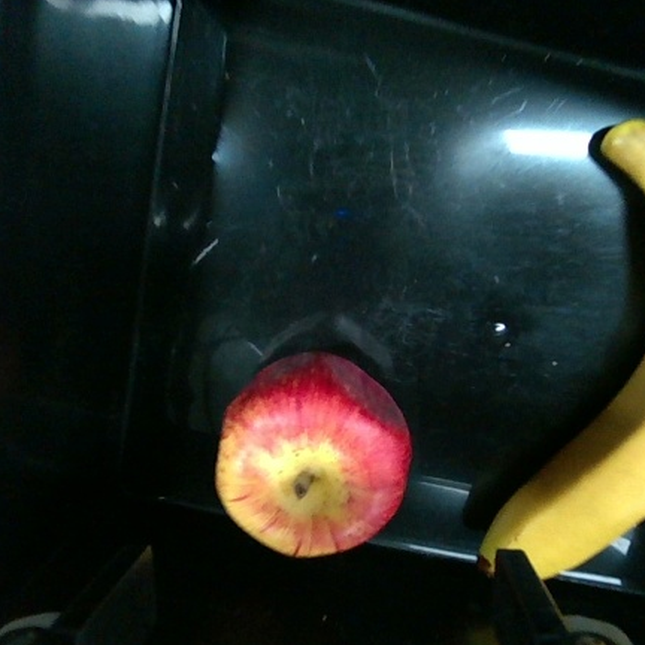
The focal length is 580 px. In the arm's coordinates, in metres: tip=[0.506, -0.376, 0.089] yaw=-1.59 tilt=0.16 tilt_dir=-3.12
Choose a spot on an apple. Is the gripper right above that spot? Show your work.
Apple: at (314, 460)
Where the gripper would land: (328, 527)
Gap right in the image ≈ -0.003 m
Gap up in the image ≈ 0.024 m
Image right, in the arm's axes = (cos(yaw), sin(yaw)) = (cos(-1.59), sin(-1.59)) = (-0.019, -1.000)
Image up, in the arm's axes = (-sin(yaw), cos(yaw)) = (1.000, -0.019)
Move = gap right · image right + gap up · image up = -0.003 · (-0.019, -1.000) + 0.024 · (1.000, -0.019) = (0.024, 0.003) m
New position = tip + move = (0.506, -0.376) + (0.024, 0.003) = (0.530, -0.373) m
Distance to move = √(0.024² + 0.003²) = 0.024 m
Lined up (within 0.02 m)? 0.024 ≥ 0.02, so no
